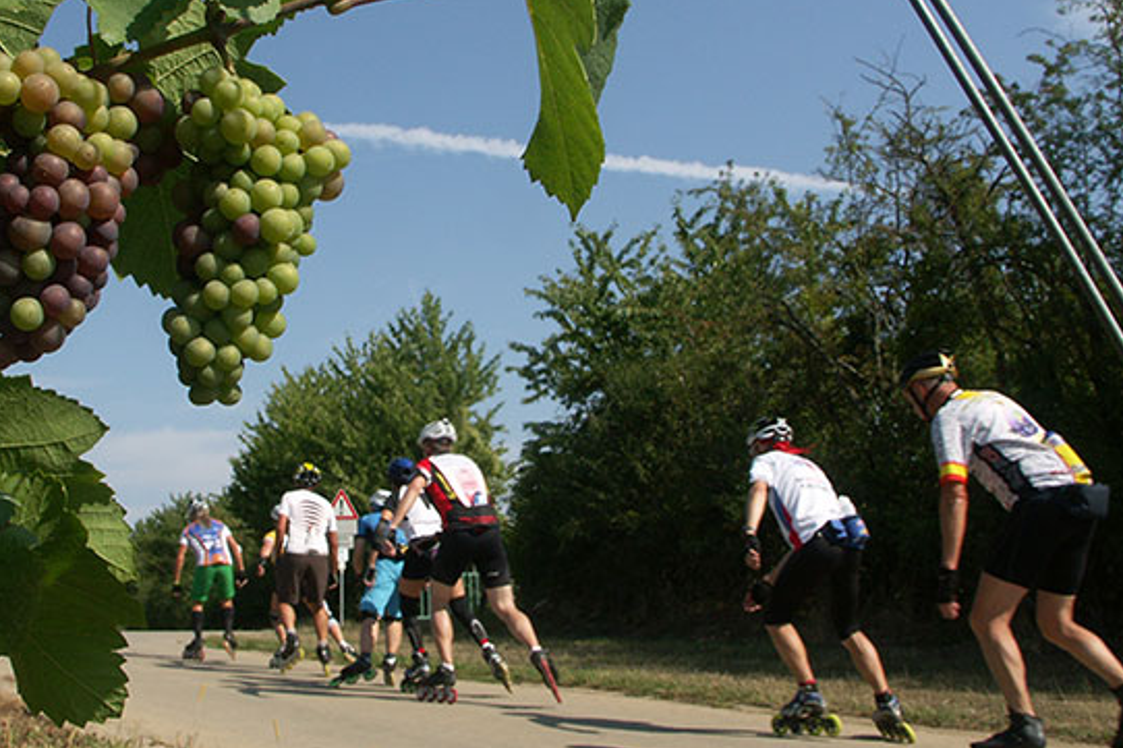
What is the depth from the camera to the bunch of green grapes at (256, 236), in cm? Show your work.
Opposite edges: (313, 114), (193, 403)
True size parallel to the image plane ~ 19.7 cm
Size in pixels = sqrt((313 - 193)**2 + (403 - 114)**2) = 313 px
Focal length ~ 1250 px
Depth = focal length * true size / size in pixels = 1250 * 19.7 / 313 = 78.7 cm
